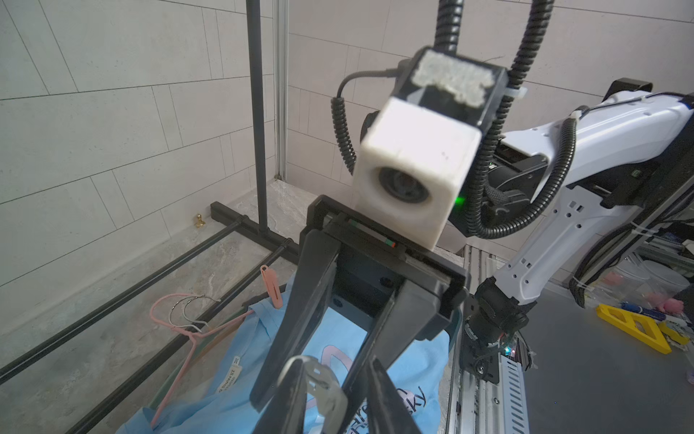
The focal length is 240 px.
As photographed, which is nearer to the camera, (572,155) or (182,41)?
(572,155)

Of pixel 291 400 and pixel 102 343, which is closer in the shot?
pixel 291 400

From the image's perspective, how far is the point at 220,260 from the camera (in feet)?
1.942

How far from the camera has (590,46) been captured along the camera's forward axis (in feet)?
1.610

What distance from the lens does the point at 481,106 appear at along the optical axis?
0.070 meters

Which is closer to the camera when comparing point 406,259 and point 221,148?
point 406,259

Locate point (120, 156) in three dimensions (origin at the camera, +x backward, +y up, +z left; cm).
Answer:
(-48.7, 13.4, 43.6)

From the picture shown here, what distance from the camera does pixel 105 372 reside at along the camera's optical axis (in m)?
0.387

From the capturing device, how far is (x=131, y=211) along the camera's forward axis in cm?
54.1

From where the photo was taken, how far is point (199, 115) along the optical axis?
1.968 ft

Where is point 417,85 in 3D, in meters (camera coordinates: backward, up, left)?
(-0.074, 0.041, -0.025)

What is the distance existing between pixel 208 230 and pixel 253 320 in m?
0.417

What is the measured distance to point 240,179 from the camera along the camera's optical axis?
797mm

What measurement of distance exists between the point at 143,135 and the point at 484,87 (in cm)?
64.3

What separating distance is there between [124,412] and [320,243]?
0.440 metres

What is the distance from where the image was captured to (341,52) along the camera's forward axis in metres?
0.690

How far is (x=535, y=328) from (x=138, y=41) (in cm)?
100.2
